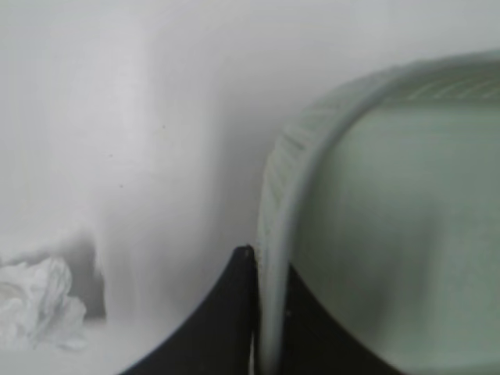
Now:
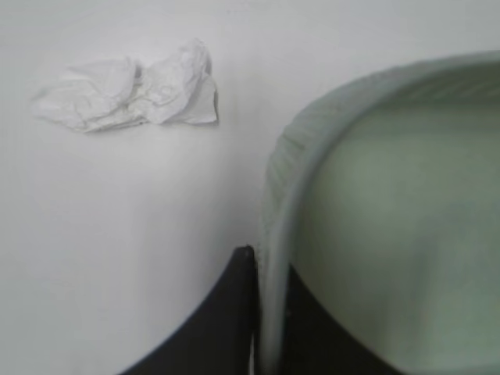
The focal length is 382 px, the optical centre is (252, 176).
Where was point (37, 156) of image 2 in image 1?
out of view
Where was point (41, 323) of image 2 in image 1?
out of view
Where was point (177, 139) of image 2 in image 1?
[46, 348]
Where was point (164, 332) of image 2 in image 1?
out of view
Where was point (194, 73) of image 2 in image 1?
[43, 313]
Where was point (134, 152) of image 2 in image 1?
out of view
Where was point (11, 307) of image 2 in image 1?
out of view
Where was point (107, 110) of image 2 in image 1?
out of view
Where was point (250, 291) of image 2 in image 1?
on the gripper
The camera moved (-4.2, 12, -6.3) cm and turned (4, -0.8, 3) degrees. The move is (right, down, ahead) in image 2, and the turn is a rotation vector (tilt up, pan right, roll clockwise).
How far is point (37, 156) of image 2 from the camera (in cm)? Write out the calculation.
Match in image 1: out of view, so can't triangulate
Depth by eye ≈ 22.8 cm
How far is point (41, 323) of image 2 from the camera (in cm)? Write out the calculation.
Match in image 1: out of view, so can't triangulate
Depth by eye ≈ 24.1 cm
